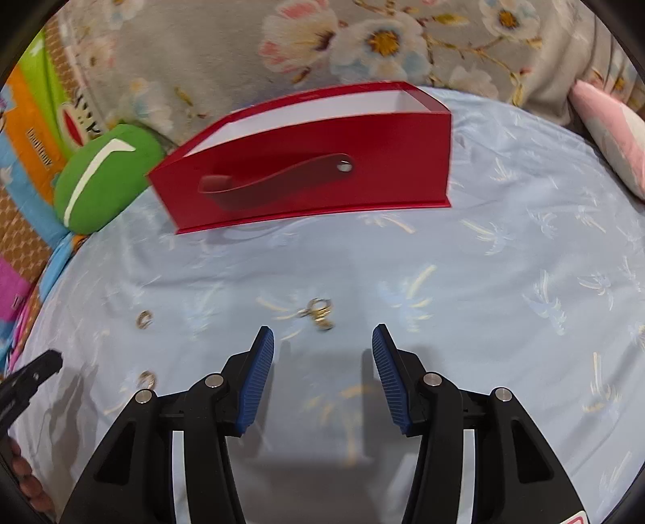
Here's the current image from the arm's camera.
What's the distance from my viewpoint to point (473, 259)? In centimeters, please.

16.4 centimeters.

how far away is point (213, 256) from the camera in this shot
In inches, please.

9.1 inches.

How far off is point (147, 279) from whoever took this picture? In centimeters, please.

23.1 centimeters.

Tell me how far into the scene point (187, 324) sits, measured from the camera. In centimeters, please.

17.7 centimeters.

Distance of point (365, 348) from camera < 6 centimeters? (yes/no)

No.

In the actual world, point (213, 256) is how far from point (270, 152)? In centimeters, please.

11.4 centimeters.

